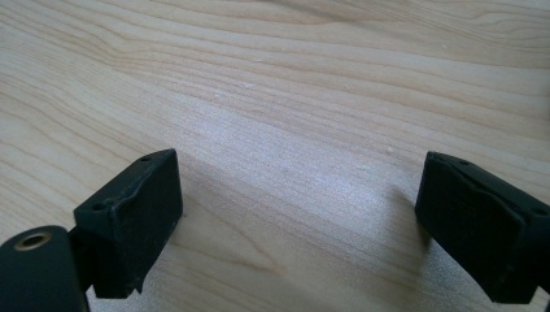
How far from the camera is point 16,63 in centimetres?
13.1

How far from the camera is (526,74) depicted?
0.420ft

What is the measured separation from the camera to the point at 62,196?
103 millimetres

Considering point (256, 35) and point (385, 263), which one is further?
point (256, 35)

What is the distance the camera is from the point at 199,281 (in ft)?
0.296

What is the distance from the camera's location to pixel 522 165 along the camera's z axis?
10.8 centimetres

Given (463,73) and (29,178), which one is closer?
(29,178)

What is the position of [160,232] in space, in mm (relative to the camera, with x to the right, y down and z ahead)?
(-31, 21, 77)

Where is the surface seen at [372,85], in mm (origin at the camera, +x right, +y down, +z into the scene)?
(44, -32, 125)

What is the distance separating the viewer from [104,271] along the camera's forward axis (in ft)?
0.205

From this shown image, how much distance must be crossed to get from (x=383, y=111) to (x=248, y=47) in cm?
6.9

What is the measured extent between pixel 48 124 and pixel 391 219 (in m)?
0.141

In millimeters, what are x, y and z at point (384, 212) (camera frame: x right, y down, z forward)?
(40, 20, 100)

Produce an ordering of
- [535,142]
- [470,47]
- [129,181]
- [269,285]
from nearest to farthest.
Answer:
1. [129,181]
2. [269,285]
3. [535,142]
4. [470,47]

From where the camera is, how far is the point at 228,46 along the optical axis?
0.444 ft

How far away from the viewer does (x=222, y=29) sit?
14.1cm

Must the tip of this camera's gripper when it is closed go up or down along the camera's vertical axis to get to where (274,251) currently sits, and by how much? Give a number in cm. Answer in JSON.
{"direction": "down", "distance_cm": 2.3}

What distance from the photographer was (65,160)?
109 mm

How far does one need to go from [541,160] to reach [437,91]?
46mm

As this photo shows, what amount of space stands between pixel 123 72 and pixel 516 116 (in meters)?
0.174

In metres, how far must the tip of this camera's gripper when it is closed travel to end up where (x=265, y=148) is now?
0.017

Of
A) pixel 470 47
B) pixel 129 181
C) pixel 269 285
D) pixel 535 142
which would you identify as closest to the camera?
pixel 129 181

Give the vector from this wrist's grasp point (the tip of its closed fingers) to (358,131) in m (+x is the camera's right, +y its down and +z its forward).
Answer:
(0.026, -0.018, 0.002)

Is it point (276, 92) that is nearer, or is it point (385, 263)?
point (385, 263)

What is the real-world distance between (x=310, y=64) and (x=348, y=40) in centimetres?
2.5

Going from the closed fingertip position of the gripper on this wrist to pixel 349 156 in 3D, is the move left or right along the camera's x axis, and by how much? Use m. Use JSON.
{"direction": "right", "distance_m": 0.021}
